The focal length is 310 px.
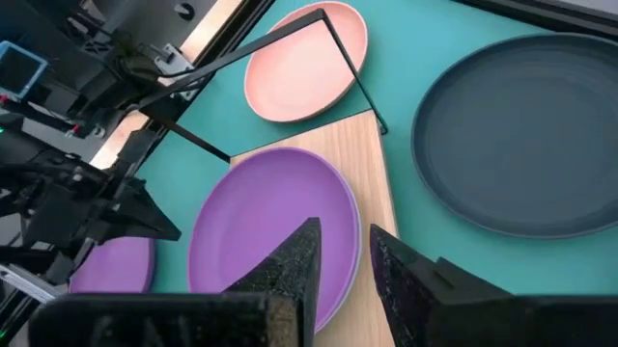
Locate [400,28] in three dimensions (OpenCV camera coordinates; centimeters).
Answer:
(11.5, -18.9, 39.7)

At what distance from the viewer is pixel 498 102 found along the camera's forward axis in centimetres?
30.6

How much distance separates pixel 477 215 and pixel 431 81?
16.3 cm

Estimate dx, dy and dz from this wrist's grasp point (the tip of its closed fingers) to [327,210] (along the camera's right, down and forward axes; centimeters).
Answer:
(0.7, 1.6, 20.0)

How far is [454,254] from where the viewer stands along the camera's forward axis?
28.9 centimetres

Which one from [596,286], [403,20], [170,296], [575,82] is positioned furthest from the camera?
[403,20]

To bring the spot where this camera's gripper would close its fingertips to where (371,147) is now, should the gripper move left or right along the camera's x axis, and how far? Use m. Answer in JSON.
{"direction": "right", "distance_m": 0.053}

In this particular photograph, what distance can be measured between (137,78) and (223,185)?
0.246 m

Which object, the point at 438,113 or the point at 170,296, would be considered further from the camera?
the point at 438,113

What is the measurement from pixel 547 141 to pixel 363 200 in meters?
0.172

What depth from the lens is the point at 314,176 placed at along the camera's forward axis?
1.064 feet

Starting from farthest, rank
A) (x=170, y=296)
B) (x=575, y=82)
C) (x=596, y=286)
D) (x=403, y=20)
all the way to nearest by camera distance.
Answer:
(x=403, y=20)
(x=575, y=82)
(x=596, y=286)
(x=170, y=296)

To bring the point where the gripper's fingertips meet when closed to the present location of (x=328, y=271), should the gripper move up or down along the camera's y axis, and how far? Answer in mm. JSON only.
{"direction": "down", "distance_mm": 69}

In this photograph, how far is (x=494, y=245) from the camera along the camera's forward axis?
0.907 feet

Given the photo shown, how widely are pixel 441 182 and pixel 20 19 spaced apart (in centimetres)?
53.6

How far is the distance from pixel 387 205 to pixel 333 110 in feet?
0.550

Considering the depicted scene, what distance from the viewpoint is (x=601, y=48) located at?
270 millimetres

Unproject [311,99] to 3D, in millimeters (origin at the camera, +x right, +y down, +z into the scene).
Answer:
(2, -102, 420)

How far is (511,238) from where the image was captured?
0.272m

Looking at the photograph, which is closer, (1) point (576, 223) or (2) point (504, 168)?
(1) point (576, 223)

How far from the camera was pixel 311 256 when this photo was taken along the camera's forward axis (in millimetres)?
76

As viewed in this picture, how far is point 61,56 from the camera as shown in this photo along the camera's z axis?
0.419 meters

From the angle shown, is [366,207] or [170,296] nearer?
[170,296]

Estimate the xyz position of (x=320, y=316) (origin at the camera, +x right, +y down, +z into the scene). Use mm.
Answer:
(8, 120, 264)

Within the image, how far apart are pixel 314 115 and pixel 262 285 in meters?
0.355

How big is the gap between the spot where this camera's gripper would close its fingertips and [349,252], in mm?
177

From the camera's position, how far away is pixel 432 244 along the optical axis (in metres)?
0.301
